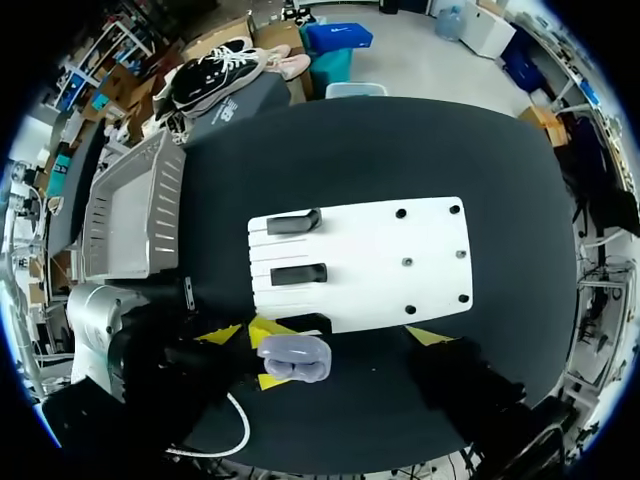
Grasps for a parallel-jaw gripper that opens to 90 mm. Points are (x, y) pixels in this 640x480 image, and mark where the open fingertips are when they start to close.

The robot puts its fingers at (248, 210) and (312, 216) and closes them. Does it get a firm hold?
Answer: No

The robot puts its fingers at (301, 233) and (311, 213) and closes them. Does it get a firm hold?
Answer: No

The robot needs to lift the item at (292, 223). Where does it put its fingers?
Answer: [[295, 209], [299, 242]]

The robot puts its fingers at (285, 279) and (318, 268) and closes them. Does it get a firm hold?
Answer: No

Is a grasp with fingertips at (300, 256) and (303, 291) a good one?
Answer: Yes

